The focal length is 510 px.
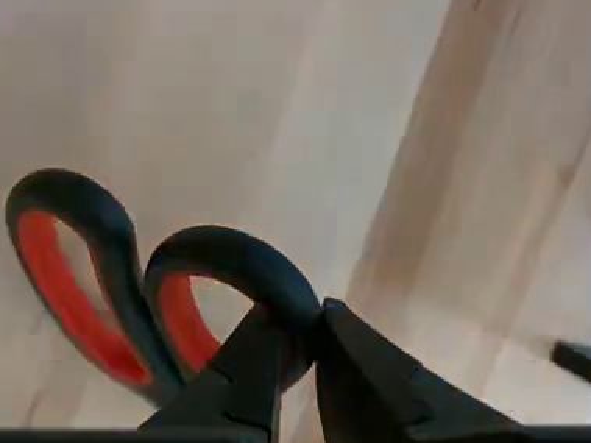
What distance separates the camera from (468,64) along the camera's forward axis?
179 mm

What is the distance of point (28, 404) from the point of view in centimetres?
13.6

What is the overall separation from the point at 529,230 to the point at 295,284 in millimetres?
155

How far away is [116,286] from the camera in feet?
0.33

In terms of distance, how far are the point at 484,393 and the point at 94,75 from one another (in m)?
0.21

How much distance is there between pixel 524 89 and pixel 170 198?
0.451 ft

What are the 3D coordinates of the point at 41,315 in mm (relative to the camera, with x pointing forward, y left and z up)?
(132, 69, -26)

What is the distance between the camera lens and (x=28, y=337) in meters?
0.13

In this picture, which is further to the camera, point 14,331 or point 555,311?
point 555,311

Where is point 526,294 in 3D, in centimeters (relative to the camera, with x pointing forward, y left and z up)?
(22.6, -10.0, -3.2)

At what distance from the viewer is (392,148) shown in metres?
0.17

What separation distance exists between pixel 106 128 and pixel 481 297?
0.16 meters

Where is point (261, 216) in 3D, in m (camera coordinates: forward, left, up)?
(0.156, 0.011, 0.002)

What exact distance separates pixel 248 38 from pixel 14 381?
11.5 centimetres

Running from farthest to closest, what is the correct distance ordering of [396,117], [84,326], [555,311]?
[555,311]
[396,117]
[84,326]

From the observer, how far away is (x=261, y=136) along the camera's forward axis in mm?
150

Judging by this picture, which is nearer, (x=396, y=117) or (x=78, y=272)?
(x=78, y=272)

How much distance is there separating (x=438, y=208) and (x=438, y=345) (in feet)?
0.19

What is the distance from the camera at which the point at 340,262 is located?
0.17m

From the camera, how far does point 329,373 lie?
0.08m

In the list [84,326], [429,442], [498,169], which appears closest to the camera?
[429,442]

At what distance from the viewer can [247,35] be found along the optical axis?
0.14m

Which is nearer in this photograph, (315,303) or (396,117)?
(315,303)
